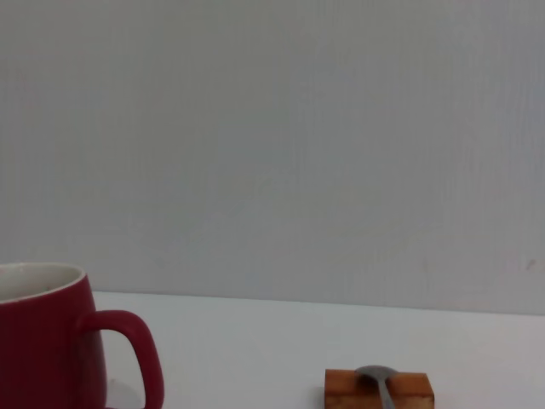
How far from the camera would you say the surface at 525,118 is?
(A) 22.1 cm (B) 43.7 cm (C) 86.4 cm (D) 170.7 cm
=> B
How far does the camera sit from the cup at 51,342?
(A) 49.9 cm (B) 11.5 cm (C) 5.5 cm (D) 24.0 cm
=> D
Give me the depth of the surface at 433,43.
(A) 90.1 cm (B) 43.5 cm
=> B
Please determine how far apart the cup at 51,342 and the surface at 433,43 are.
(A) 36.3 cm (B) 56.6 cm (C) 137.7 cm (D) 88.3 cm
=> A
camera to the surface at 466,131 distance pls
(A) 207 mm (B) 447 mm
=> B
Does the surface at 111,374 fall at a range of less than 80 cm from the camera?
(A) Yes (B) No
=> A
